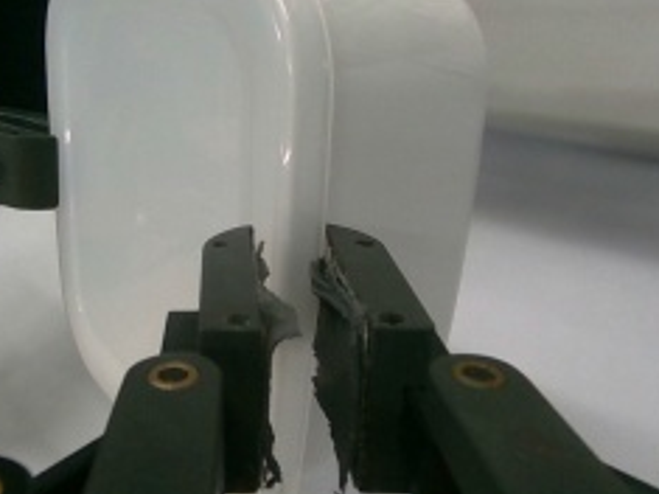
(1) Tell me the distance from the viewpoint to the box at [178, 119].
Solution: 135mm
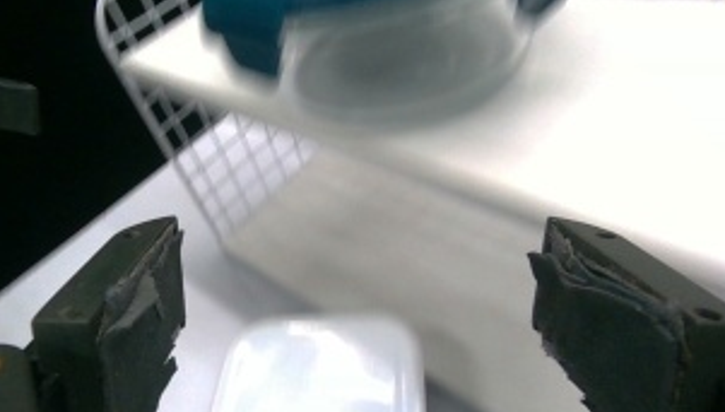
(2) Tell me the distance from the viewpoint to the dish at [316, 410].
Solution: 290mm
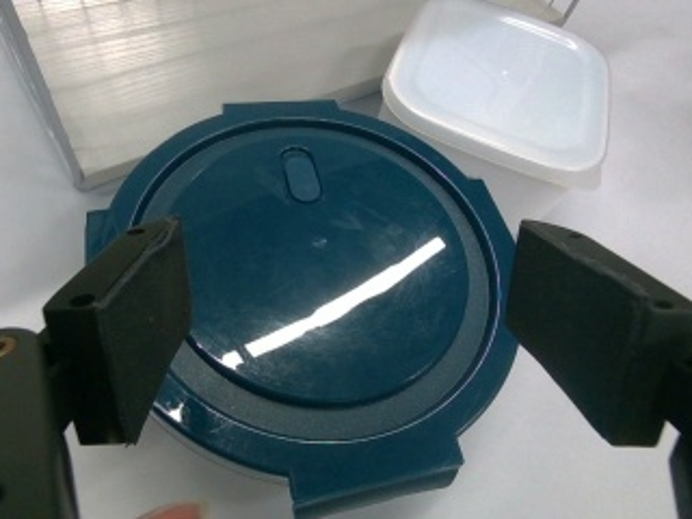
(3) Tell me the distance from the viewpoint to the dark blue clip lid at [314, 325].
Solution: 149mm
